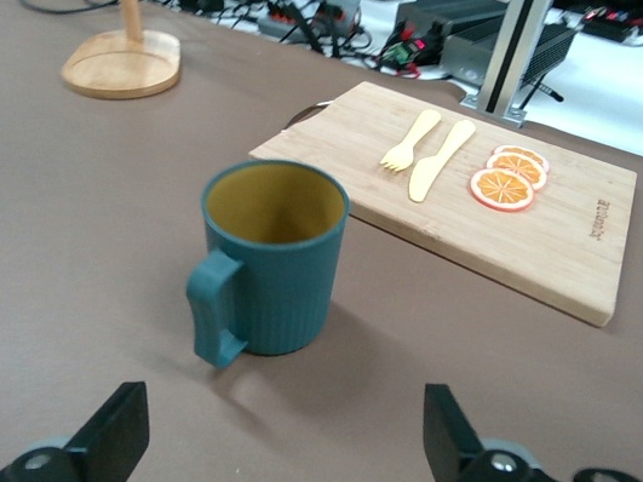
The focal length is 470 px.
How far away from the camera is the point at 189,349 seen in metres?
0.29

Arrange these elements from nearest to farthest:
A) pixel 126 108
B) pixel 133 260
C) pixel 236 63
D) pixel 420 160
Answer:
1. pixel 133 260
2. pixel 420 160
3. pixel 126 108
4. pixel 236 63

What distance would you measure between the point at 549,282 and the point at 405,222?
118mm

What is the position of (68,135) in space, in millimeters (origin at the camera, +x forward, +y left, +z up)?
(468, 257, 108)

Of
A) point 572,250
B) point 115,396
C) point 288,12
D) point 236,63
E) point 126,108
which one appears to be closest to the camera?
point 115,396

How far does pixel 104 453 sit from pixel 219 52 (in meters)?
0.65

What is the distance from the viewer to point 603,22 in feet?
3.22

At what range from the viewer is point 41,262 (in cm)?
33.6

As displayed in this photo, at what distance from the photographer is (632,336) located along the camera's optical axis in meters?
0.34

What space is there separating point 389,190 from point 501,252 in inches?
4.30

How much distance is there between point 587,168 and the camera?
0.49 metres

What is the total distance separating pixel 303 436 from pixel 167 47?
57.8 centimetres

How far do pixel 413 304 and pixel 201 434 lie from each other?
169 mm

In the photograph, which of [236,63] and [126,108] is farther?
[236,63]

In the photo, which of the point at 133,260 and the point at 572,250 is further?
the point at 572,250

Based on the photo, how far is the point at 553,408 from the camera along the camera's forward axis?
0.29 m

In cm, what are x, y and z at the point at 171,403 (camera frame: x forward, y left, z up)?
(26.6, 8.5, -9.2)

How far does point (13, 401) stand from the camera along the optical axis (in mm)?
257

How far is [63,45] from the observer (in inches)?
25.43

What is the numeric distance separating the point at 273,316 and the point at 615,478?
19.4 centimetres

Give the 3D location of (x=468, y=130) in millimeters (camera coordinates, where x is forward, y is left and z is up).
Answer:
(513, -160, 121)

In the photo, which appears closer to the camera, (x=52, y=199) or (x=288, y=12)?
(x=52, y=199)

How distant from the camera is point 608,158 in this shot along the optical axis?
1.793 ft
